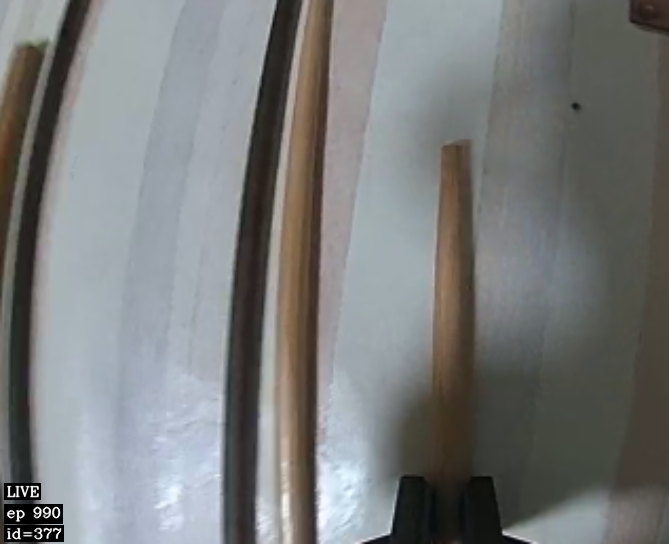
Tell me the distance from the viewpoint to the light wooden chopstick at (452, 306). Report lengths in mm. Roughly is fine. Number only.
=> 108
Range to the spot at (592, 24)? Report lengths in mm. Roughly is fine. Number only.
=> 108
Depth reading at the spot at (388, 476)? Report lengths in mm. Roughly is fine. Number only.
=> 109
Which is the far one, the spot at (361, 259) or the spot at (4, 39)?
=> spot at (4, 39)
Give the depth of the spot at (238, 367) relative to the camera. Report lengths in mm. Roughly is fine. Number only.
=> 117
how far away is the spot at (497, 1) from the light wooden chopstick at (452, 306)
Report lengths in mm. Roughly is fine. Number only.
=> 66
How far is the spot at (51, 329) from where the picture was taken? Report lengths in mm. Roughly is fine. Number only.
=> 128
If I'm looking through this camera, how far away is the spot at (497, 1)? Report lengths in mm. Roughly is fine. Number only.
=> 112
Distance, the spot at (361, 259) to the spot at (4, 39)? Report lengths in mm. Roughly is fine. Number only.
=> 126
